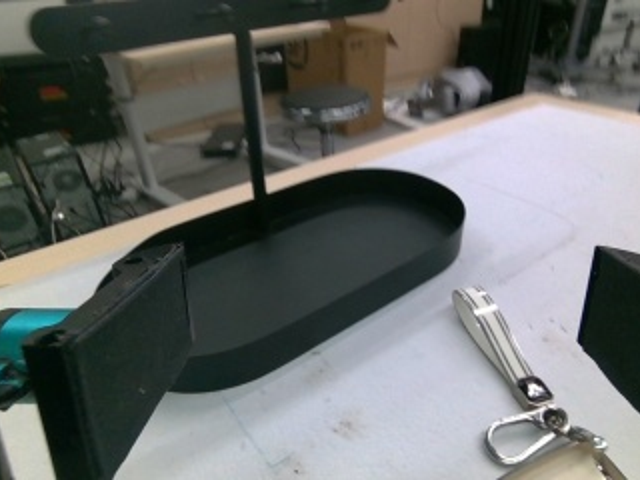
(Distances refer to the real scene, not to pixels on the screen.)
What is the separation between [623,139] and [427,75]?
118.53 inches

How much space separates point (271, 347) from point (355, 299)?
0.062 meters

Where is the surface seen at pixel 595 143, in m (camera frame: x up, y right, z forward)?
(0.126, 0.356, 0.541)

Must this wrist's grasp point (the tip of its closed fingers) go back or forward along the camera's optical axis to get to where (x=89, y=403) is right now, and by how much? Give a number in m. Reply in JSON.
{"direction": "back", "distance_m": 0.054}

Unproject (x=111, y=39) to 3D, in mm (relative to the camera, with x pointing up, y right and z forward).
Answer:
(112, -116, 247)

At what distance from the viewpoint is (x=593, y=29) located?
11.702 feet

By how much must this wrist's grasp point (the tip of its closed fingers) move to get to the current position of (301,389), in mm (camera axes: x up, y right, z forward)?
(-79, -26, 139)

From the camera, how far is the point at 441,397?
0.788 ft

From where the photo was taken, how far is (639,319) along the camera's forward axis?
0.078 meters

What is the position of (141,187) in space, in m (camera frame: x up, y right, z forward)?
(0.241, -0.811, 2.015)

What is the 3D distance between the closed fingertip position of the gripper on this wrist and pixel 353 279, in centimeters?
22.2

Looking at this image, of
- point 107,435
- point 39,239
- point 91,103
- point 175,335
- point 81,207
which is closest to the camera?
point 107,435

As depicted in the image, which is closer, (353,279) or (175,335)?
(175,335)

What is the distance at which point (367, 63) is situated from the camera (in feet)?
7.530

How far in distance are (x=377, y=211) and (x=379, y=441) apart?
0.239 metres

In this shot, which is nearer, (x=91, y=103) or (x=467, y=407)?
(x=467, y=407)

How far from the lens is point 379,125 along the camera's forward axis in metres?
2.554

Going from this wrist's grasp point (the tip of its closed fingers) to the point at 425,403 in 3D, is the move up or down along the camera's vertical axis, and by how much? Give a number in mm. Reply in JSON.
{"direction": "down", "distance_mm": 83}

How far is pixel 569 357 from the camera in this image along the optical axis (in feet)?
0.842

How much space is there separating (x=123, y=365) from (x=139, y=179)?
223.5 cm

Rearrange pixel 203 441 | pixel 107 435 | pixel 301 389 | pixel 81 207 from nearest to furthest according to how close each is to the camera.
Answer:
1. pixel 107 435
2. pixel 203 441
3. pixel 301 389
4. pixel 81 207

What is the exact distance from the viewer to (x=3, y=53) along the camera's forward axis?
2.537 meters

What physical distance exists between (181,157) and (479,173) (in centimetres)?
214.8

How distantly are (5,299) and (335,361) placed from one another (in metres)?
0.262

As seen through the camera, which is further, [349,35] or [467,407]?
[349,35]

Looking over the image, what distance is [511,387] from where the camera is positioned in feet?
0.787

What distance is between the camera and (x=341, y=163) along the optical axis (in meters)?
0.572
